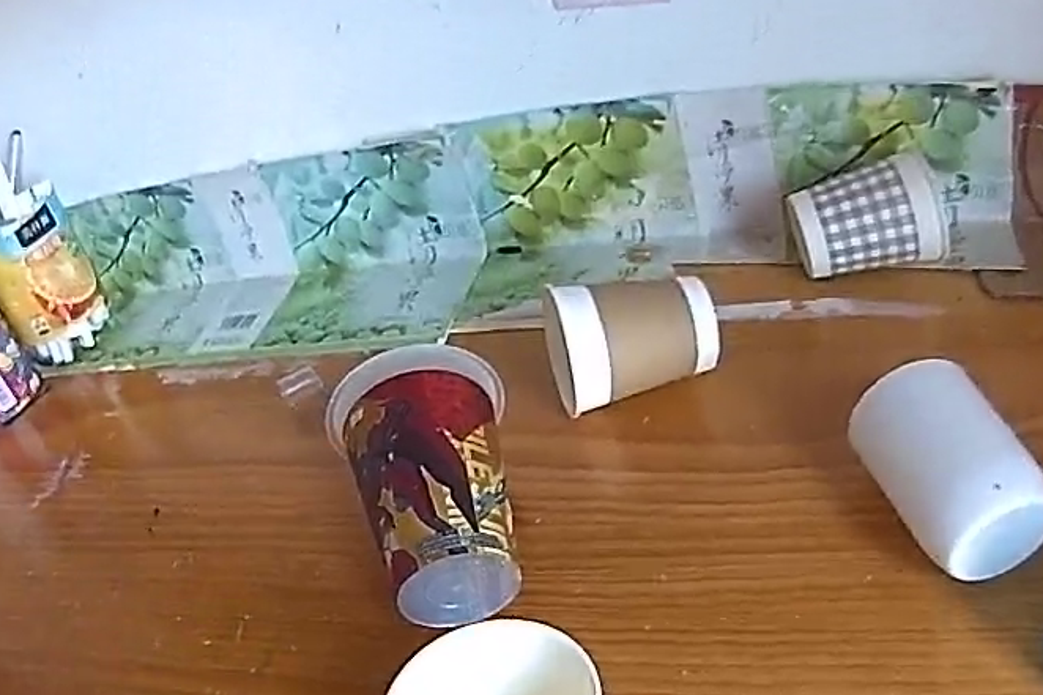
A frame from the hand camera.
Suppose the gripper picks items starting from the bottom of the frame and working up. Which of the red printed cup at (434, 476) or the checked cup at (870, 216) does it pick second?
the checked cup
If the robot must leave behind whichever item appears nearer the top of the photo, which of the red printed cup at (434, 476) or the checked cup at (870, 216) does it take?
the red printed cup
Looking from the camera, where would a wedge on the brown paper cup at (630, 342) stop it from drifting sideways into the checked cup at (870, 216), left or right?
right
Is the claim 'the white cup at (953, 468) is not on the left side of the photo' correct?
yes
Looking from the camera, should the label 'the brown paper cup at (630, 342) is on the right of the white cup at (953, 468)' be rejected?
yes
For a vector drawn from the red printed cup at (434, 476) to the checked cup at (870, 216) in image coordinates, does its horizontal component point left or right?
right
